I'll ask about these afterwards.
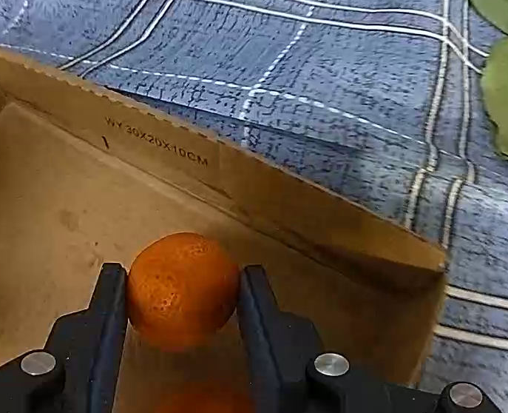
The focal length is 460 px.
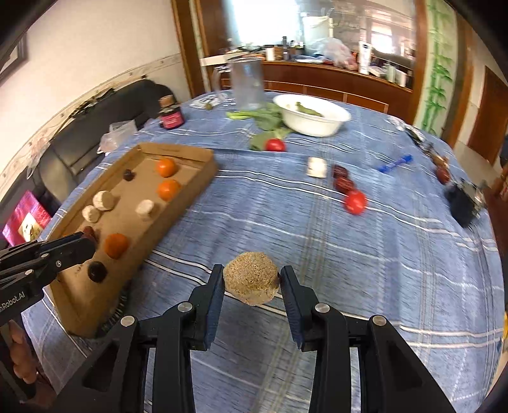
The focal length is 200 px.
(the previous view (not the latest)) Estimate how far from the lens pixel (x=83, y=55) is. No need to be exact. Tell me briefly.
Maybe 204 millimetres.
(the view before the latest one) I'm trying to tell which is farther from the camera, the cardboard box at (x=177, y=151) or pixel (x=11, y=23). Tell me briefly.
Pixel (x=11, y=23), by depth.
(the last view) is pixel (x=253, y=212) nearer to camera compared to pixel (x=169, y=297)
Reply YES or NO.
NO
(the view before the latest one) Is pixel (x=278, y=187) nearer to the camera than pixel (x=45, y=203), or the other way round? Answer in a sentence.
Pixel (x=278, y=187) sits closer.
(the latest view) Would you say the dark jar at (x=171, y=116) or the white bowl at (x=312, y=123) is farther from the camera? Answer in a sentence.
The dark jar, it's more distant.
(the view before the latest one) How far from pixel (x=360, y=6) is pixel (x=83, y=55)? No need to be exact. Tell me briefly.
approx 143 millimetres
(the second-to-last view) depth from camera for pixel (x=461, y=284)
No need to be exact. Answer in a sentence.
Its depth is about 149 millimetres.
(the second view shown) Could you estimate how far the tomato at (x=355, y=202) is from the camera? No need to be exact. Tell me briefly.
Estimated at 206 millimetres.
